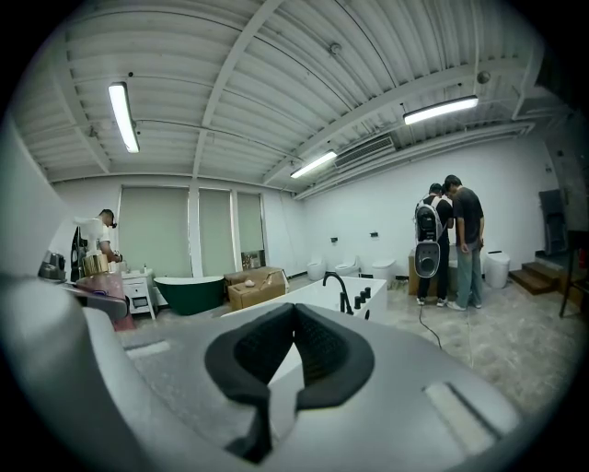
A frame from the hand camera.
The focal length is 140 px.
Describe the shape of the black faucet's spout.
A curved, hook-like arch
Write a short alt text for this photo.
Fisheye view past a gripper of a white-walled room with bathroom fixtures and a few people standing around.
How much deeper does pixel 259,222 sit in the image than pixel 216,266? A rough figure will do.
0.9 m
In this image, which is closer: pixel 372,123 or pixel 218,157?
pixel 372,123
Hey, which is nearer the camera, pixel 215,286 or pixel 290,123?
pixel 290,123
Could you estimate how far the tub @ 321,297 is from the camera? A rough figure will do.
1.6 m
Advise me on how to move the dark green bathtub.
Have two people lift it from opposite ends, keeping it level so the finish doesn't get scraped.
